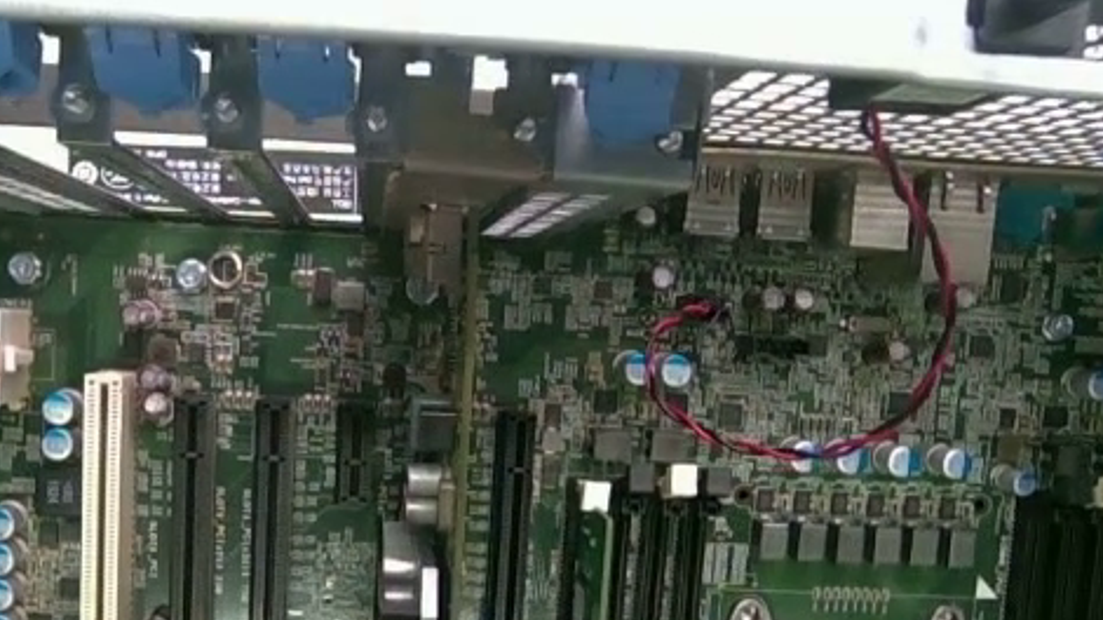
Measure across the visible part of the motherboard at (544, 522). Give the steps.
True size ≈ 26.8 cm
Endpoints: (14, 503), (1016, 540)
Size in the image = √((1016 - 14)² + (540 - 503)²) = 1003 px
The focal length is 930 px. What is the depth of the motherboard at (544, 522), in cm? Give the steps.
Distance from the camera = focal length · true size / size in the image = 930 · 26.8 / 1003 = 24.8 cm
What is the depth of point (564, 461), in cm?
24.3
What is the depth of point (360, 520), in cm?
24.1
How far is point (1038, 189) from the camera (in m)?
0.23
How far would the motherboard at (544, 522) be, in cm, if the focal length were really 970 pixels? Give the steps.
Distance from the camera = focal length · true size / size in the image = 970 · 26.8 / 1003 = 25.9 cm
